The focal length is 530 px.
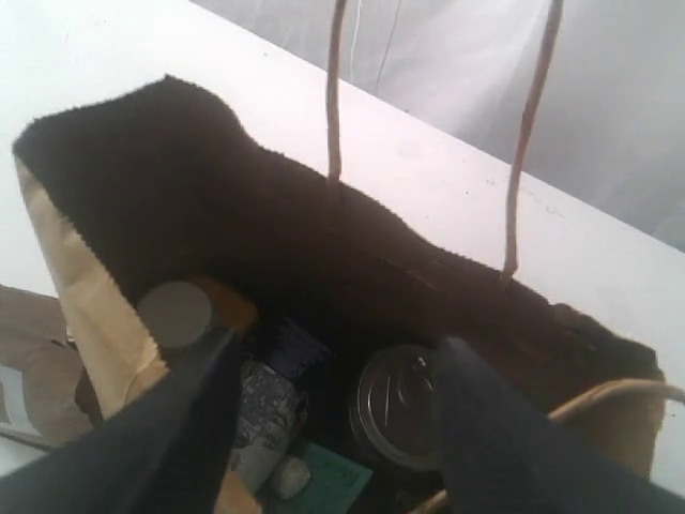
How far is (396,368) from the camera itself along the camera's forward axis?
31.2cm

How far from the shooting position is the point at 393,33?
2.251 ft

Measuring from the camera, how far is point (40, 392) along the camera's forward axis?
29.3cm

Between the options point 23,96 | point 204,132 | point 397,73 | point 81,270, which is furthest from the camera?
point 397,73

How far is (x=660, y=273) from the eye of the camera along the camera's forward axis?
54.5 cm

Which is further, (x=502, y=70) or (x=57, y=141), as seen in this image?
(x=502, y=70)

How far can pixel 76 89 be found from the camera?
593 mm

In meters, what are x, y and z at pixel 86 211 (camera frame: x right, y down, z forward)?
(-0.101, -0.009, 0.210)

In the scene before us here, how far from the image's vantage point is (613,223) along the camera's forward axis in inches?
22.98

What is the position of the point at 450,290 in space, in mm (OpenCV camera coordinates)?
(49, 25, 236)

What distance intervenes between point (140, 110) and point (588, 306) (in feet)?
1.494

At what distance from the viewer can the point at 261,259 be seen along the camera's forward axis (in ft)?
0.988

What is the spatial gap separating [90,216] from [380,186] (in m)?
0.386

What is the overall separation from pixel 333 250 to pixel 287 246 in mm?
30

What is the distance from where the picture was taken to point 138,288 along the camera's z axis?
0.912 ft

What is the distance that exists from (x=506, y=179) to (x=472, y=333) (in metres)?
0.385

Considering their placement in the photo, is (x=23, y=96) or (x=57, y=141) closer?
(x=57, y=141)

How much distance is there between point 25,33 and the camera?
2.101 feet

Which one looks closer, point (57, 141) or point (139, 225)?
point (57, 141)

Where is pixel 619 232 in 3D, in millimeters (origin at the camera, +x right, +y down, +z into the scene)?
(300, -1, 574)

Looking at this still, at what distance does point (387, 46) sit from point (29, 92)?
1.406 feet

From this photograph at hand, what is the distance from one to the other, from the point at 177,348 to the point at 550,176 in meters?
0.561

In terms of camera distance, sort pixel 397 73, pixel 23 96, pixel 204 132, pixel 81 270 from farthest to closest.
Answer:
pixel 397 73 → pixel 23 96 → pixel 204 132 → pixel 81 270
